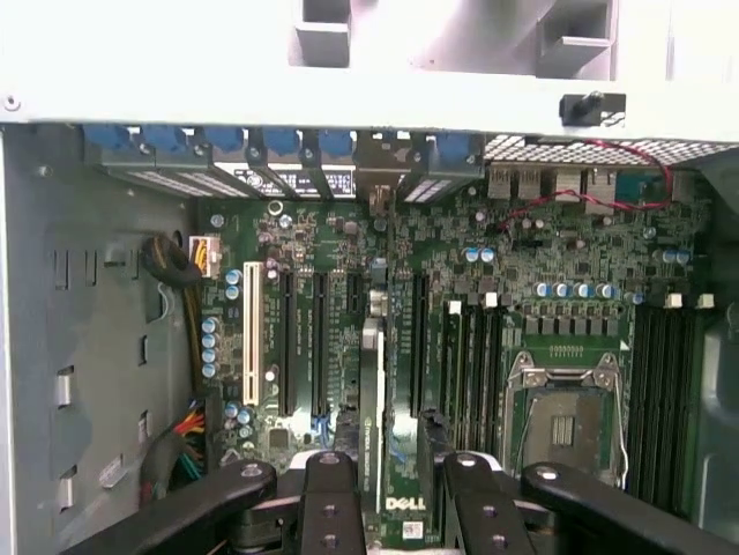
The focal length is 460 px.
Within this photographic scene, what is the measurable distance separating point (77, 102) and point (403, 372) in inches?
8.61

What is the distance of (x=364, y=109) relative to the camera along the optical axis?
0.423 feet

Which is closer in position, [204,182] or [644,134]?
[644,134]

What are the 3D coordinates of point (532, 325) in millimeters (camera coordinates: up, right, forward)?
(-27, 102, 283)

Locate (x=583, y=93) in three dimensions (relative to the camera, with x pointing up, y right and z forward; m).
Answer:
(0.056, 0.063, 0.132)

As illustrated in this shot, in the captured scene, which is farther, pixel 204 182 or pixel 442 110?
pixel 204 182

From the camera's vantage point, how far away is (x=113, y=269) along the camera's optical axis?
19.6cm

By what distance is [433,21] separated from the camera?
28.9 cm

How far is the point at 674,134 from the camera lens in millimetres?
132

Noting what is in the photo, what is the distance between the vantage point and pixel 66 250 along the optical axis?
6.42 inches

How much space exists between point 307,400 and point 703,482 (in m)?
0.262

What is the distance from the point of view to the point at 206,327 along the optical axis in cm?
27.5

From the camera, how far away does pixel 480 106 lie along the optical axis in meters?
0.130

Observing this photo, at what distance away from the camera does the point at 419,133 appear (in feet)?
0.541

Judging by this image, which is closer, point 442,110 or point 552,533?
point 552,533

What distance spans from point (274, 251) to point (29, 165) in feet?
0.483

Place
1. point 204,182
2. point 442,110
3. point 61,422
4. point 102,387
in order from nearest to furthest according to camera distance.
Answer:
1. point 442,110
2. point 61,422
3. point 102,387
4. point 204,182

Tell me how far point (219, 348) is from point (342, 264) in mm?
92

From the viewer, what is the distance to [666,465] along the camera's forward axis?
0.294m

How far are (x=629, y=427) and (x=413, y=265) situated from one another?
6.98 inches

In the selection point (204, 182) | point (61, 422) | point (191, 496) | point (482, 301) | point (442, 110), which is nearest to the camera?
point (191, 496)

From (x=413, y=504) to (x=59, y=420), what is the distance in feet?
0.705

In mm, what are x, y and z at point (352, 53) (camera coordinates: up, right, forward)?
(146, -10, 288)
